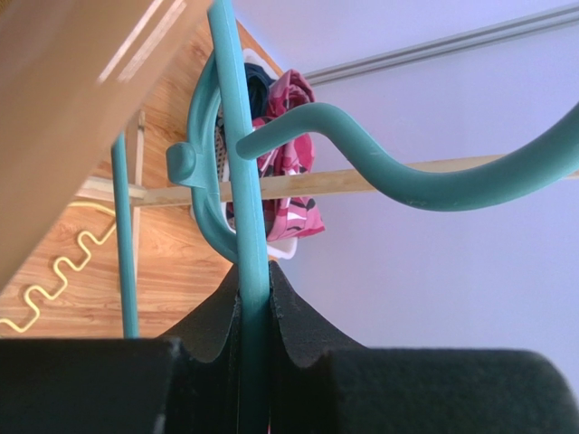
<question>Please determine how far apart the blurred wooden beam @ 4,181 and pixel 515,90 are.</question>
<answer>about 100.9 cm</answer>
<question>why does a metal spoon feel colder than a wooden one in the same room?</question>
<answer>Metal conducts heat away from your hand faster than wood does.</answer>
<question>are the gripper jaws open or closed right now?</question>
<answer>Looks closed.</answer>
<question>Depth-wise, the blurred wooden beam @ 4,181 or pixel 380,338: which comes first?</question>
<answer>the blurred wooden beam @ 4,181</answer>
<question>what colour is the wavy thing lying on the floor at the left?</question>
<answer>The wavy thing on the floor is yellow.</answer>
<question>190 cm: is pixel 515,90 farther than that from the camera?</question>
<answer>no</answer>
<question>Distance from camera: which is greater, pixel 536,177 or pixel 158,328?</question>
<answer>pixel 158,328</answer>
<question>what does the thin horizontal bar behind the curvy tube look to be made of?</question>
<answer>Light wood.</answer>
